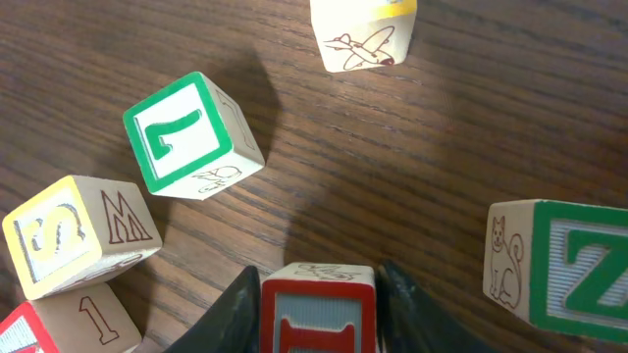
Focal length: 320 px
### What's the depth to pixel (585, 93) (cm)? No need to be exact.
11 cm

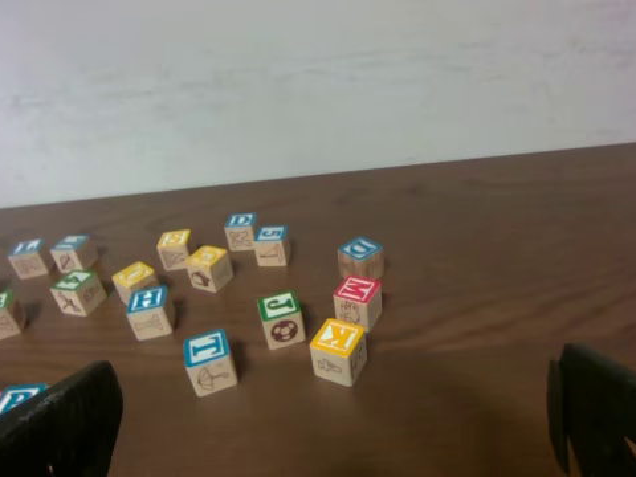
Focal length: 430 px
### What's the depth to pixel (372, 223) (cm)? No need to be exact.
49 cm

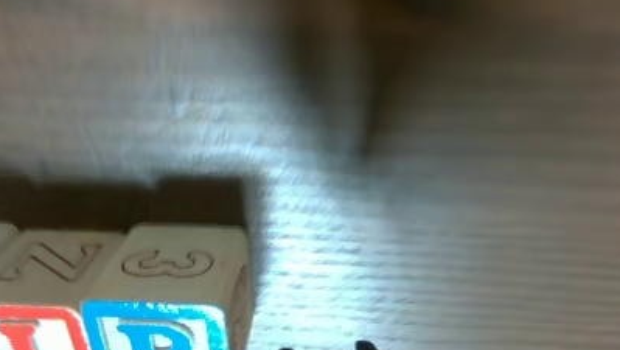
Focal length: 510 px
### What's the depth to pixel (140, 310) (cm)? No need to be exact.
10 cm

